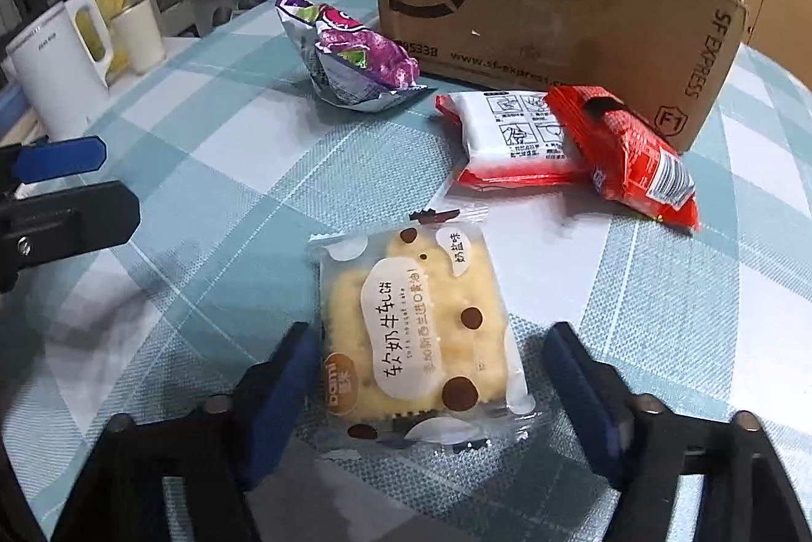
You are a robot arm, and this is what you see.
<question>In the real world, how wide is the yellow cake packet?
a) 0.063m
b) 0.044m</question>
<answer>a</answer>
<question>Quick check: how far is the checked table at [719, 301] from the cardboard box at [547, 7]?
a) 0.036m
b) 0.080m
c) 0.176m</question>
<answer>c</answer>
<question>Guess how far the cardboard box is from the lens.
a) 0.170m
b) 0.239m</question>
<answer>a</answer>
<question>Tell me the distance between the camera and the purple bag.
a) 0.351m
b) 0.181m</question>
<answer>b</answer>
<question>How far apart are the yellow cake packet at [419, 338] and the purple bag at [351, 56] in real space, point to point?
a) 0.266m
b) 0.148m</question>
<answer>b</answer>
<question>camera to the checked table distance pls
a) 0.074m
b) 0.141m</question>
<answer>b</answer>
